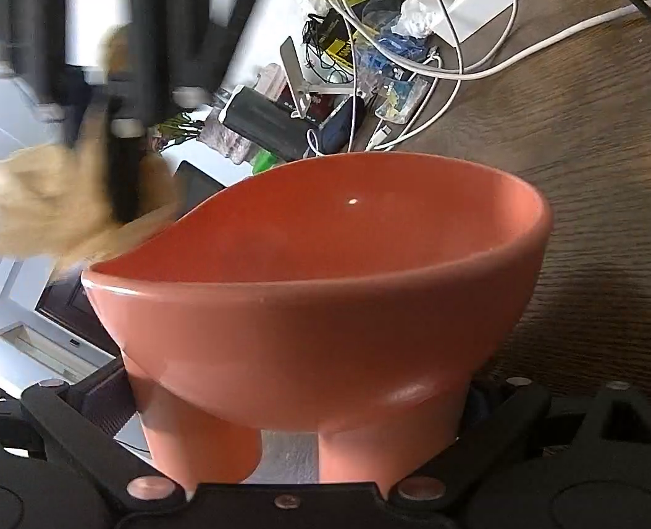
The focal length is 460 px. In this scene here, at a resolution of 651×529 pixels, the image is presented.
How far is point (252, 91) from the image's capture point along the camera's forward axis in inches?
29.41

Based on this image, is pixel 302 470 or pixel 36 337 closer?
pixel 302 470

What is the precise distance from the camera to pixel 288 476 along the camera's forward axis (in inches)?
10.48

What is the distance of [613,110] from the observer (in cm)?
15.9

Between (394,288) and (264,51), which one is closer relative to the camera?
(394,288)

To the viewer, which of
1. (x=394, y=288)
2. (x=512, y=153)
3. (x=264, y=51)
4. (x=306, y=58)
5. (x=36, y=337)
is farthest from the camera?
(x=36, y=337)

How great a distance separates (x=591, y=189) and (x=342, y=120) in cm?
46.9

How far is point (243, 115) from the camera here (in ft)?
2.446

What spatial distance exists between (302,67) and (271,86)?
16.2 centimetres

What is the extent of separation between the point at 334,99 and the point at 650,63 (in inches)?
27.68

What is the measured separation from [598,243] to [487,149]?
0.121m

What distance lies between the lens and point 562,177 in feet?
0.581

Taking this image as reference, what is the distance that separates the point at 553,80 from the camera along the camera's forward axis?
0.212 meters

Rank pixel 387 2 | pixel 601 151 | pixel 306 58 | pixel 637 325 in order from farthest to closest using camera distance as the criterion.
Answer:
pixel 306 58, pixel 387 2, pixel 601 151, pixel 637 325

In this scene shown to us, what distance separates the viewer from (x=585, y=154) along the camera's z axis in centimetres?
16.8

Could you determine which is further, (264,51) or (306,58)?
(264,51)

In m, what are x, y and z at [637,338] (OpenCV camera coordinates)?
(0.094, 0.023, 0.112)

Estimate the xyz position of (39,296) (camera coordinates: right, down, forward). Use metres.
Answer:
(-2.889, 0.357, 3.975)

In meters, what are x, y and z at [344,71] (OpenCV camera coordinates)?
(0.034, -0.307, 0.681)

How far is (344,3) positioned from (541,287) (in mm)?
431

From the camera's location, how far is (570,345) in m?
0.136

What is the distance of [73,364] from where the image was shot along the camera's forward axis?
153.48 inches
